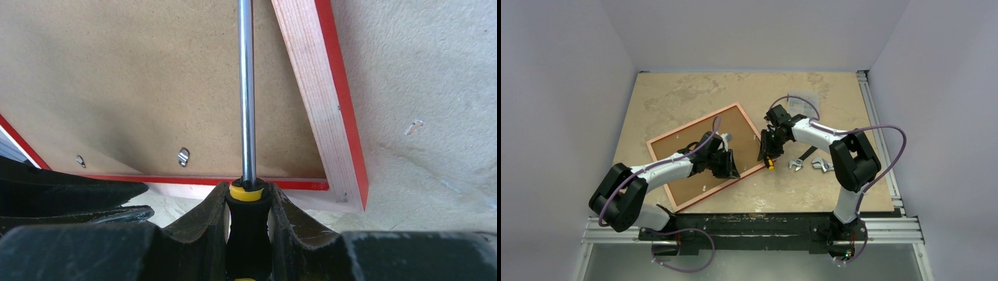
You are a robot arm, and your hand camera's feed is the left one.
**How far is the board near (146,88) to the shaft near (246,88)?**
About 8.5 centimetres.

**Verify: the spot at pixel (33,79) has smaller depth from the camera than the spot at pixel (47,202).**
No.

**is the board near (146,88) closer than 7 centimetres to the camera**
No.

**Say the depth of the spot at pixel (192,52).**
About 13.4 centimetres.

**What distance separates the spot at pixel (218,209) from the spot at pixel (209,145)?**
About 7.8 centimetres.

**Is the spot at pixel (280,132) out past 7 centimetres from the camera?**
Yes.

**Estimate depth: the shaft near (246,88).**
About 11.3 centimetres.

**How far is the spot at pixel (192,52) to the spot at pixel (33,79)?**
About 19.2 centimetres.

